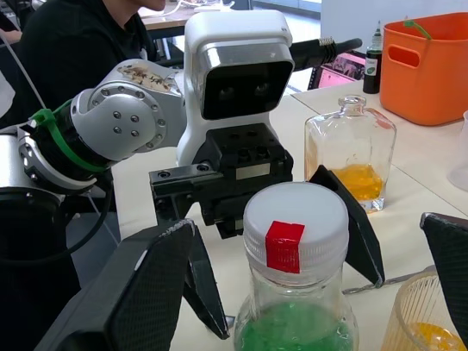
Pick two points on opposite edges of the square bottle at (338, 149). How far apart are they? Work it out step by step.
Physical size ≈ 10.1 cm
Opposite edges: (304, 143), (392, 159)
Apparent size = sqrt((392 - 304)^2 + (159 - 143)^2) = 89 px
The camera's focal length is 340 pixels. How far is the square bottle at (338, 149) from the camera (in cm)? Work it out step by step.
Distance = focal length * physical size / apparent size = 340 * 10.1 / 89 = 38.6 cm
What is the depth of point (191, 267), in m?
0.153
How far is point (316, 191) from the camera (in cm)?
12.7
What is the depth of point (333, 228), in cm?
11.0
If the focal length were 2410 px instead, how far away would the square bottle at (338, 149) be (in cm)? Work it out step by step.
Distance = focal length * physical size / apparent size = 2410 * 10.1 / 89 = 273.5 cm
